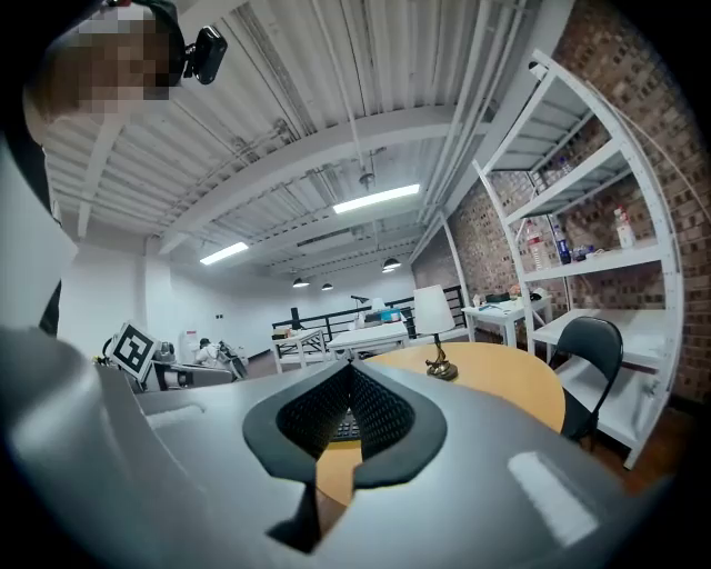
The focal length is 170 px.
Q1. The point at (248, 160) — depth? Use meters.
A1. About 1.615 m.

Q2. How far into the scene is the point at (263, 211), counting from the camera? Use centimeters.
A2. Roughly 271.1 cm.

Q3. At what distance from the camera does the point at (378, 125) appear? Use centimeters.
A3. Looks like 135.5 cm.

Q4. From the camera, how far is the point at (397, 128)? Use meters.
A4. Roughly 1.310 m from the viewpoint.

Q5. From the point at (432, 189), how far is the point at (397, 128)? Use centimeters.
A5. roughly 134.8 cm

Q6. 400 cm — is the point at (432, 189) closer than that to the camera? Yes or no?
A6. Yes

